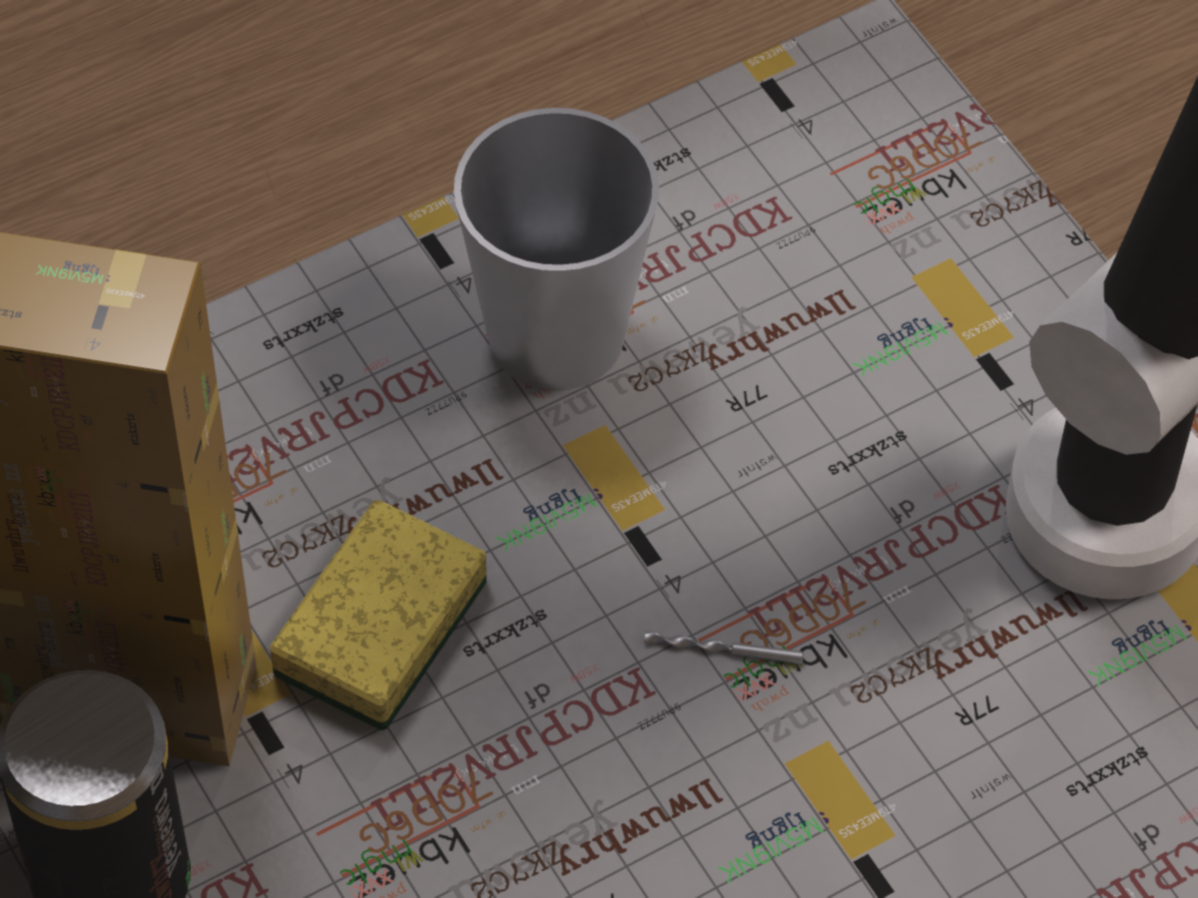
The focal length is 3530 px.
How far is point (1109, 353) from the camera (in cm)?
141.3
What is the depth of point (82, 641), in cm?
142.6
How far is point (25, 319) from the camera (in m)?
1.262
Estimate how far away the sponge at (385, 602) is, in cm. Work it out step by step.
True size ~ 9.1 cm
Edge pixels: (320, 698), (436, 528)
Apparent size = sqrt((436 - 320)**2 + (698 - 528)**2) = 206 px
Depth = focal length * true size / apparent size = 3530 * 9.1 / 206 = 155.9 cm
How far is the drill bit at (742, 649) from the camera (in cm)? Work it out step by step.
True size ~ 6.8 cm
Edge pixels: (645, 637), (802, 657)
Apparent size = sqrt((802 - 645)**2 + (657 - 637)**2) = 158 px
Depth = focal length * true size / apparent size = 3530 * 6.8 / 158 = 151.9 cm
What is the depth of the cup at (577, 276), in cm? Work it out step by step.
True size ~ 12.8 cm
Edge pixels: (537, 110), (601, 375)
Apparent size = sqrt((601 - 537)**2 + (375 - 110)**2) = 273 px
Depth = focal length * true size / apparent size = 3530 * 12.8 / 273 = 165.5 cm
